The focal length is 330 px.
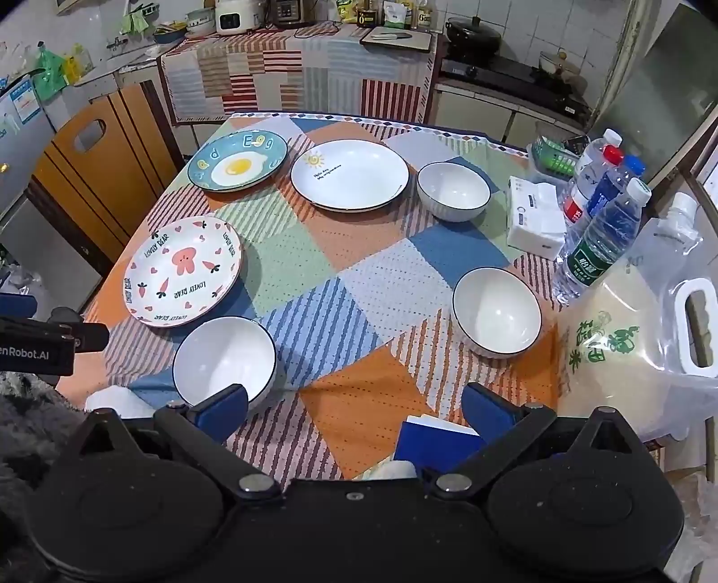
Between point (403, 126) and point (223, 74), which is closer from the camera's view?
point (403, 126)

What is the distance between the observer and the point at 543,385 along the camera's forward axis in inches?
15.03

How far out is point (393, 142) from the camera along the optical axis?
0.631 meters

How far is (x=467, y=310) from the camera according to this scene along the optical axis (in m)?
0.411

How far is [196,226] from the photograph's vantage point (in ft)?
1.599

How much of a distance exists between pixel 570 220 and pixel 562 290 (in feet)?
0.430

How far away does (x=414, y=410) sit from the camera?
0.374 m

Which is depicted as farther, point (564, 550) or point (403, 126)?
point (403, 126)

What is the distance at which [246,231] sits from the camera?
0.509 m

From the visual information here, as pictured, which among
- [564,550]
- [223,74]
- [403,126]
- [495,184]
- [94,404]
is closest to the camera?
[564,550]

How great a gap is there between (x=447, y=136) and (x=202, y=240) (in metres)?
0.555

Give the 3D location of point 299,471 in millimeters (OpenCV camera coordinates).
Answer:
(-59, 174, 338)

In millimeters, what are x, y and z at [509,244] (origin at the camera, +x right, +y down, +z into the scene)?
(253, -111, 495)

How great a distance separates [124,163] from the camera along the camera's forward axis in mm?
606

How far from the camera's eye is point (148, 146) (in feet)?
2.119

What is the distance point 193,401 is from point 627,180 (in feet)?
1.977

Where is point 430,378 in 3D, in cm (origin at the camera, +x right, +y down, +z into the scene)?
(9.1, 7.8, 38.8)

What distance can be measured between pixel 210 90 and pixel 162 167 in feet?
3.140

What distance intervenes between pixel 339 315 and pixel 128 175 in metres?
0.652

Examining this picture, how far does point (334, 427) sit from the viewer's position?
0.364m

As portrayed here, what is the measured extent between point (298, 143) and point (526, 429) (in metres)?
0.693

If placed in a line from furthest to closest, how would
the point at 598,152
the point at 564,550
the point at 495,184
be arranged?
the point at 495,184 → the point at 598,152 → the point at 564,550

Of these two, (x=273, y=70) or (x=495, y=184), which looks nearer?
(x=495, y=184)
